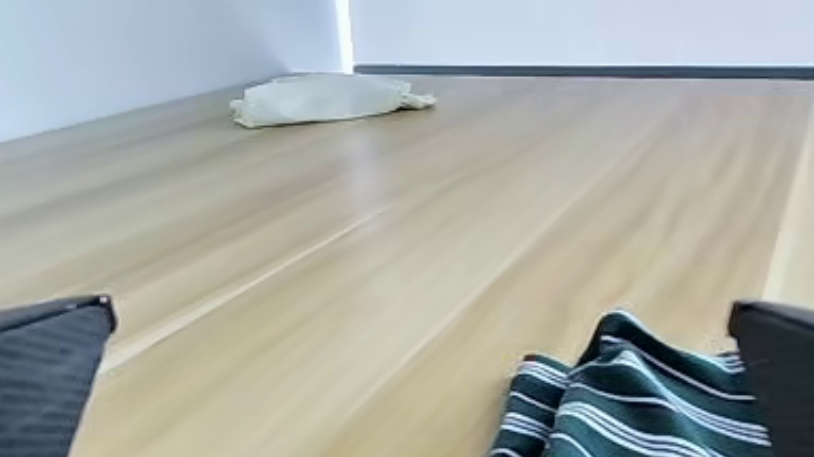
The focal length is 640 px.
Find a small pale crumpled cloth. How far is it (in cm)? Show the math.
Position in the image: (324, 103)
Edges: (230, 105), (414, 90)
Size in pixels = √((414 − 230)² + (105 − 90)²) = 185 px
Real size ≈ 21.0 cm
Depth = focal length × real size ÷ size in pixels = 640 × 21.0 ÷ 185 = 72.6 cm
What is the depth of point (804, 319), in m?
0.074
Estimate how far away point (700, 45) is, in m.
0.819
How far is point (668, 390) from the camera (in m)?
0.258
